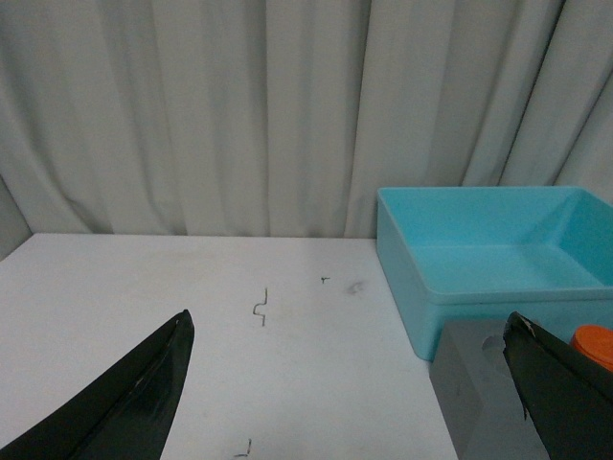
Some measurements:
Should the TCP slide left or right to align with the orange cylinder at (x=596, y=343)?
Right, no doubt.
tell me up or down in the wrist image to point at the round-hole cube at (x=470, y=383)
Down from the camera's view.
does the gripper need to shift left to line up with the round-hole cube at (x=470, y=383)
No
